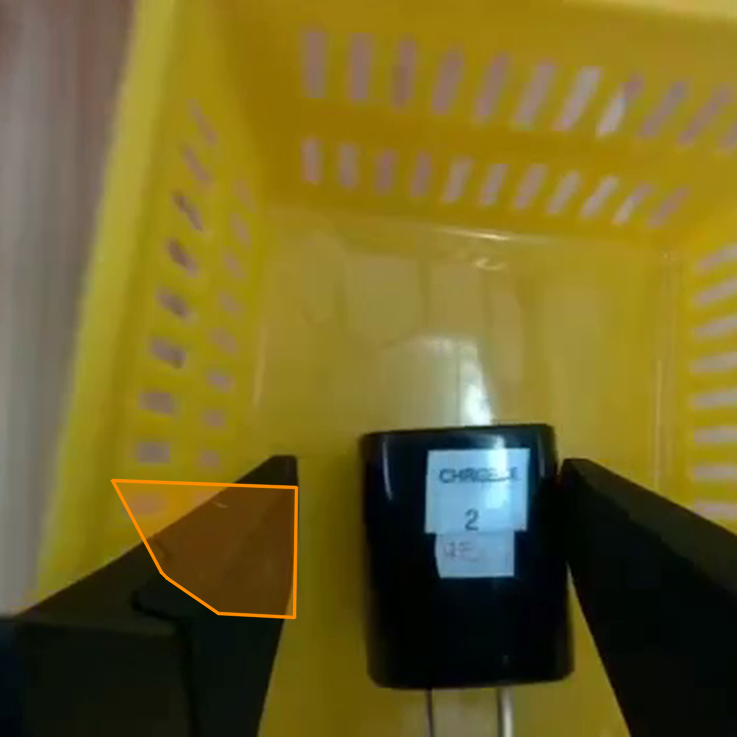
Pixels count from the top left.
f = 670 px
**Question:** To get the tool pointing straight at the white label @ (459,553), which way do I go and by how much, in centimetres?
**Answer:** Right 0.3 centimetres, down 0.4 centimetres

